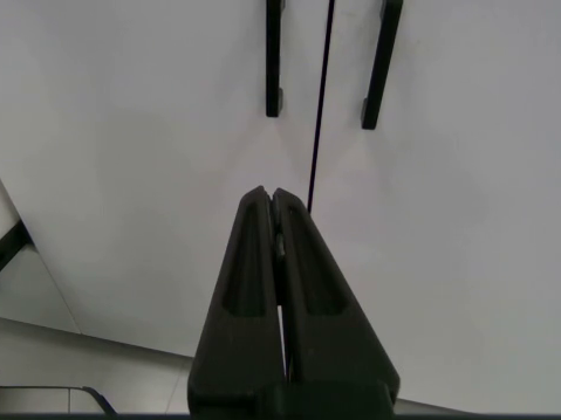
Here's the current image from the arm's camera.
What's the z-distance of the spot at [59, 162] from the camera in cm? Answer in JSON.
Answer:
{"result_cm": 42.8}
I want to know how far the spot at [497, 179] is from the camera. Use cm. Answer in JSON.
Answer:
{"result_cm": 36.9}
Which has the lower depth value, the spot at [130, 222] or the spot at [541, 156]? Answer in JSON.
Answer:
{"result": "spot at [541, 156]"}
